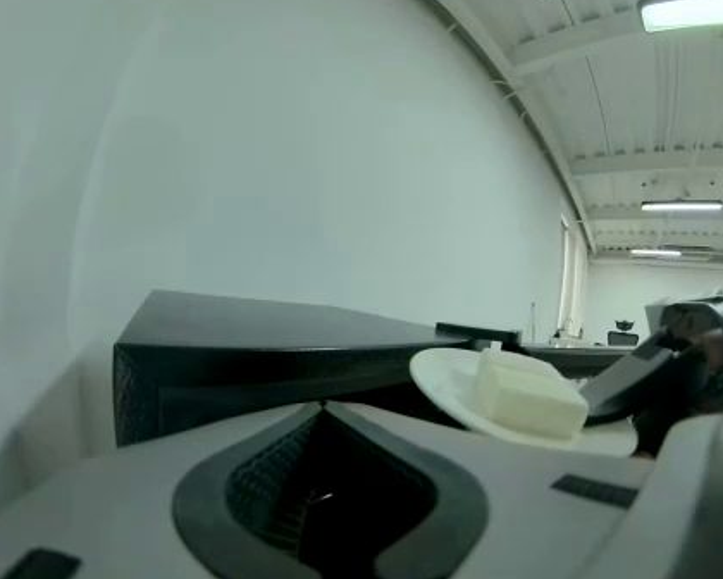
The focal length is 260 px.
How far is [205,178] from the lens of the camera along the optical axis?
18.94 inches

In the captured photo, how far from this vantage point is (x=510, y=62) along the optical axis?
52.48 inches

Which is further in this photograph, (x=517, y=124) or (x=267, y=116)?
(x=517, y=124)

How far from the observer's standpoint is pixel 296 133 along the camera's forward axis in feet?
2.03

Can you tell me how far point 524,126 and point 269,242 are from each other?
252.9cm

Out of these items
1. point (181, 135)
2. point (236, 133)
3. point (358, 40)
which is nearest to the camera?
point (181, 135)

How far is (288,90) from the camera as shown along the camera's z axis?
588 millimetres

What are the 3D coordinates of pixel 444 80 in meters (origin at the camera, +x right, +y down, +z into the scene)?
(0.462, -1.063, 1.103)

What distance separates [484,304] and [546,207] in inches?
69.34

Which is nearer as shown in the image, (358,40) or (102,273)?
(102,273)

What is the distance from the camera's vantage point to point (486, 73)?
1.46m

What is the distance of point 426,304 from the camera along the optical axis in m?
1.04

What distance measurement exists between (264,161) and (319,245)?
0.869 feet

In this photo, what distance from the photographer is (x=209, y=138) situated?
1.553 ft

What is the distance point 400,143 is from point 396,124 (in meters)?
0.08

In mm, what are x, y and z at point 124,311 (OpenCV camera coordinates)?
(-471, 49, 396)

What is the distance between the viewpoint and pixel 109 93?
0.30 metres
